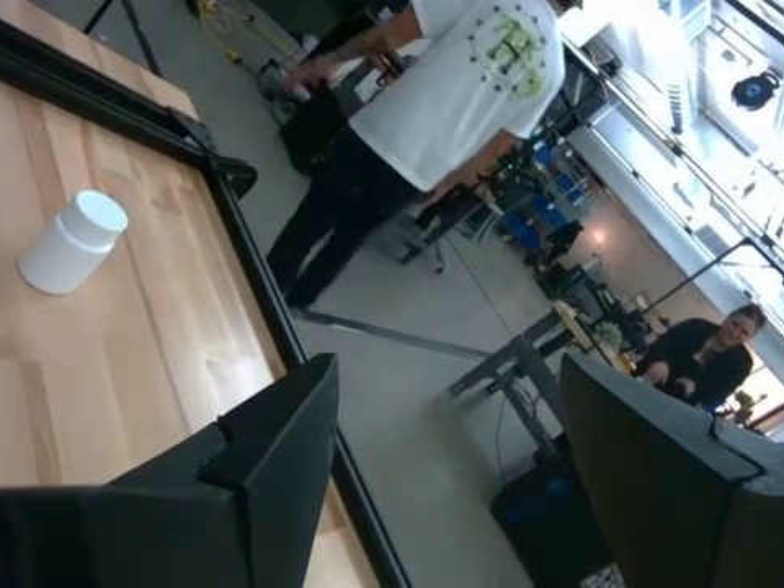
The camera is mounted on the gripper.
Please estimate the real-world length of the lone bottle at pixel (72,240), taking its longest visible dimension. Tell me briefly.
My estimate is 3.2 in.
